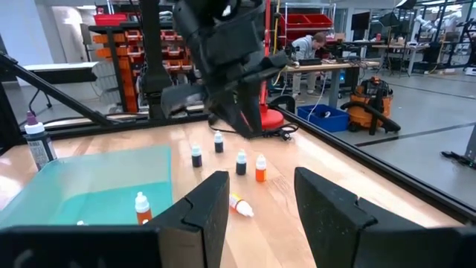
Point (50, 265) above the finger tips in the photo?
no
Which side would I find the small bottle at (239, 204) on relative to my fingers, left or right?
left
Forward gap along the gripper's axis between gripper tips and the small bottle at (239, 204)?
0.20m
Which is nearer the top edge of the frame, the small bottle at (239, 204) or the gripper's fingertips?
the gripper's fingertips
